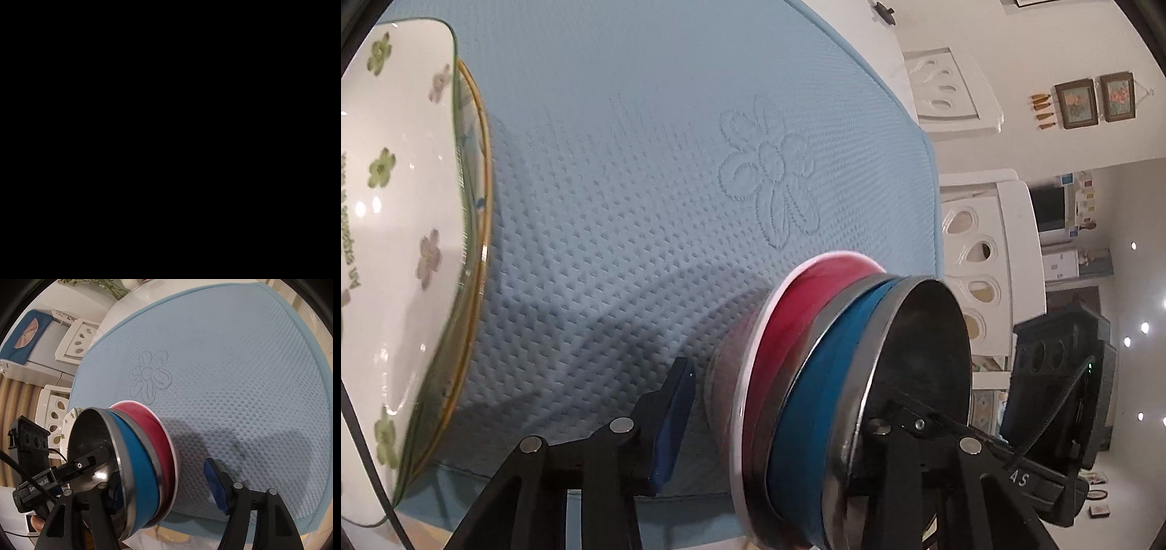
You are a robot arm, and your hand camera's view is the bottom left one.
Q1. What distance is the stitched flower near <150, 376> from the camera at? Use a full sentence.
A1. In this image, the depth of the stitched flower near <150, 376> is roughly 7.6 in.

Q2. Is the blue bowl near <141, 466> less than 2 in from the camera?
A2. no

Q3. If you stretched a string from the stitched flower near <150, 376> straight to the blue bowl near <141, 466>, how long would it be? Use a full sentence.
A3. distance from the stitched flower near <150, 376> to the blue bowl near <141, 466> is roughly 6.2 in

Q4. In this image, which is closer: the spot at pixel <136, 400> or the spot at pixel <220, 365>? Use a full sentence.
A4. Between the spot at pixel <136, 400> and the spot at pixel <220, 365>, the one closer to the camera is the spot at pixel <220, 365>.

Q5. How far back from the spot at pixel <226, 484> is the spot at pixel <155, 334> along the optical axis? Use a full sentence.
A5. Measured from the camera, the spot at pixel <155, 334> sits behind the spot at pixel <226, 484> by 5.2 in.

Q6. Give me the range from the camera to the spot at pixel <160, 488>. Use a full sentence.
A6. The range from the camera to the spot at pixel <160, 488> is 3.2 in.

